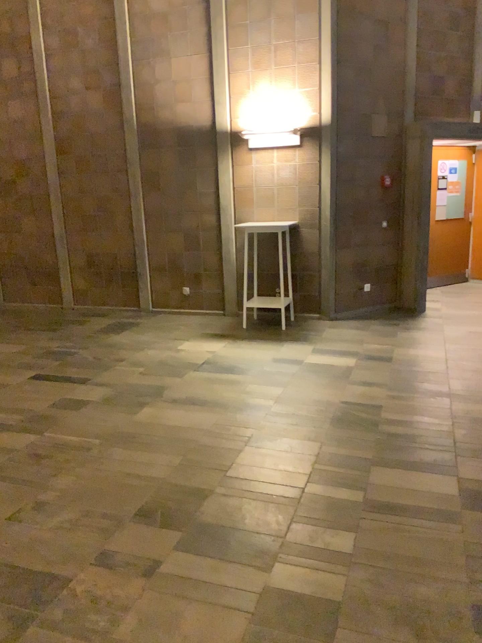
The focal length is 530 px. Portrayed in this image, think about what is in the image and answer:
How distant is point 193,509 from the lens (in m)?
2.62

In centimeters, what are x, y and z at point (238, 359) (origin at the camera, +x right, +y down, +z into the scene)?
(-1, 42, 497)

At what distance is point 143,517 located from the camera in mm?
2566

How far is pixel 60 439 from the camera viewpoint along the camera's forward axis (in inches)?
135

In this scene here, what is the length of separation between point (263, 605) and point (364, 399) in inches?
84.8

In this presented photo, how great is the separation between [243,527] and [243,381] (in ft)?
6.41

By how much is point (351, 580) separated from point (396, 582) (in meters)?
0.18

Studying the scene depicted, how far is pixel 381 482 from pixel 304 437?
0.67 meters

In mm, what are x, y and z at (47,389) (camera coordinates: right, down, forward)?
(-1569, 611, 4352)

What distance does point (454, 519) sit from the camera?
2.47m

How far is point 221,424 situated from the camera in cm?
359

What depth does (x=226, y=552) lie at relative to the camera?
7.58 feet

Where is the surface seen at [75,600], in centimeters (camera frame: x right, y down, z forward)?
(-64, 110, 206)

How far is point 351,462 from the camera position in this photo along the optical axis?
304cm

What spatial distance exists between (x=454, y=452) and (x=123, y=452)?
1.96 meters

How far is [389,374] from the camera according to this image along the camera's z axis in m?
4.45

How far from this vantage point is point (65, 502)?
272 cm
